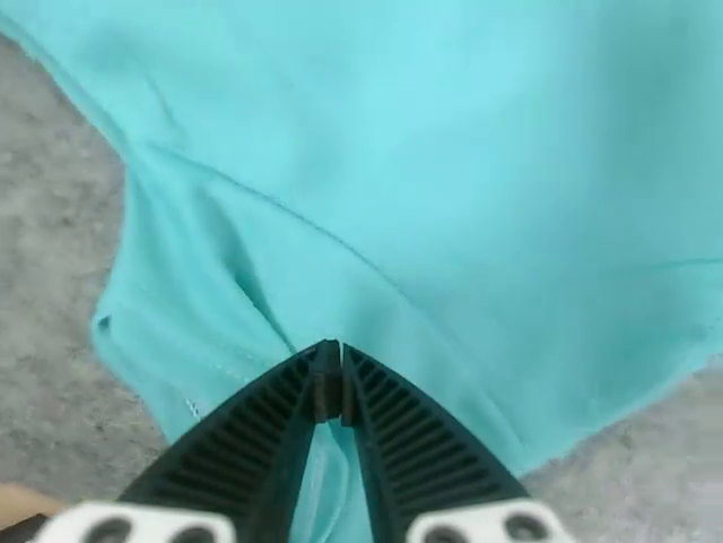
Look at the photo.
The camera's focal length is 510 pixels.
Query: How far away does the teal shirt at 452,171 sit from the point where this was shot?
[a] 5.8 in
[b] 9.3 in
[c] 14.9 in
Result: [a]
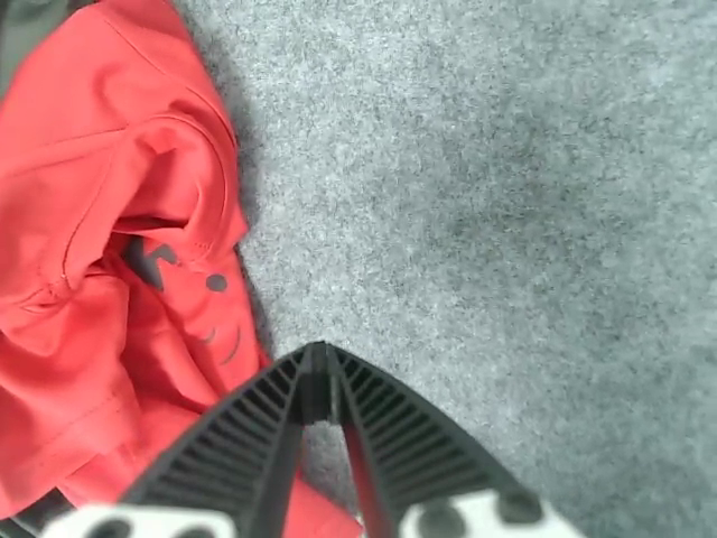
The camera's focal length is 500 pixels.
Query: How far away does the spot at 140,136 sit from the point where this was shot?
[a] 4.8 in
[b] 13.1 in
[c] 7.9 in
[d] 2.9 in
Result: [c]
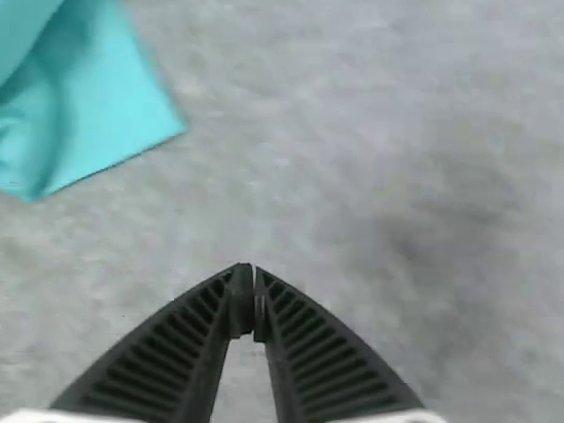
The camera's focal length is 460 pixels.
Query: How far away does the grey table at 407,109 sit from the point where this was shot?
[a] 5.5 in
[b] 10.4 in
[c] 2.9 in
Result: [b]
